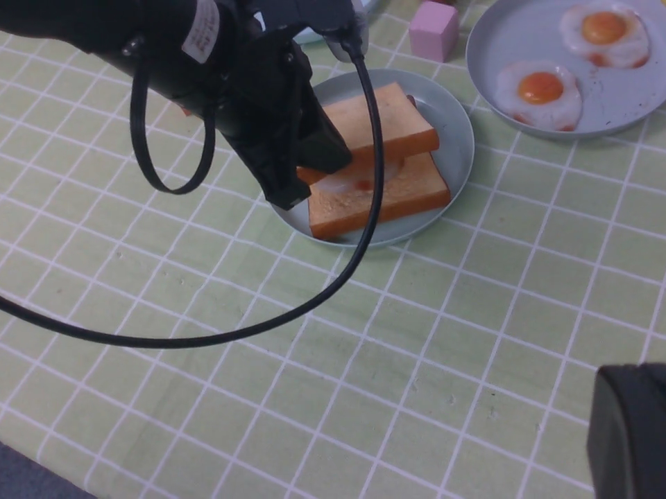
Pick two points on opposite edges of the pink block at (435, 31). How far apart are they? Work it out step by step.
Actual span ≈ 4.7 cm
Opposite edges: (410, 25), (457, 37)
Span in pixels = sqrt((457 - 410)^2 + (37 - 25)^2) = 49 px
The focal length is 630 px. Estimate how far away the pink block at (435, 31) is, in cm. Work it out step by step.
Depth = focal length * actual span / span in pixels = 630 * 4.7 / 49 = 60.4 cm
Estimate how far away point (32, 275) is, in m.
0.560
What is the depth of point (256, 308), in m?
0.507
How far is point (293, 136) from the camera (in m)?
0.398
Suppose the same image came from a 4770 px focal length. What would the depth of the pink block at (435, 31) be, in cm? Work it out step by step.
Depth = focal length * actual span / span in pixels = 4770 * 4.7 / 49 = 457.5 cm
